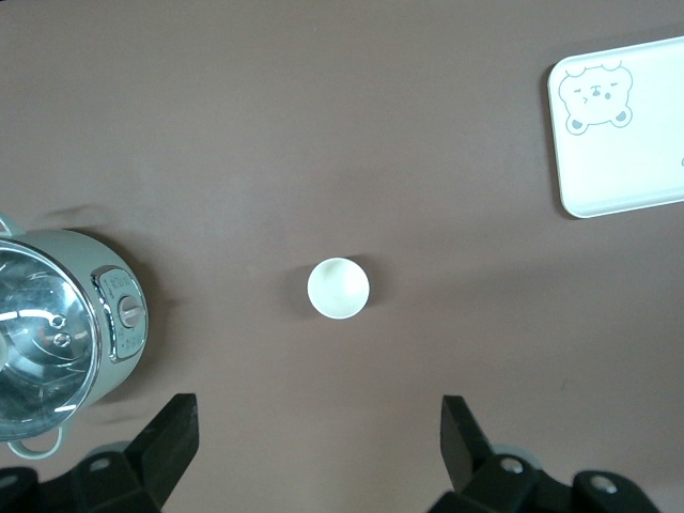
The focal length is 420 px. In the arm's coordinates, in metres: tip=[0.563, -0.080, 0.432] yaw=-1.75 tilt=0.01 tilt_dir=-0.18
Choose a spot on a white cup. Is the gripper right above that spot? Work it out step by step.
White cup: at (338, 288)
Spot straight below the gripper: (338, 281)
Offset right in the picture ≈ -0.001 m
Offset up in the picture ≈ -0.008 m
Picture right, in the arm's axes = (cos(yaw), sin(yaw)) = (cos(-1.75), sin(-1.75)) = (-0.178, -0.984)
Picture up, in the arm's axes = (-sin(yaw), cos(yaw)) = (0.984, -0.178)
Move = offset right × picture right + offset up × picture up = -0.001 × (-0.178, -0.984) + (-0.008) × (0.984, -0.178) = (-0.008, 0.002) m
Goal = tip + move = (0.563, -0.080) + (-0.008, 0.002) = (0.555, -0.078) m
Distance to move = √((-0.008)² + 0.002²) = 0.008 m
Lined up (within 0.02 m)? 0.008 < 0.02, so yes
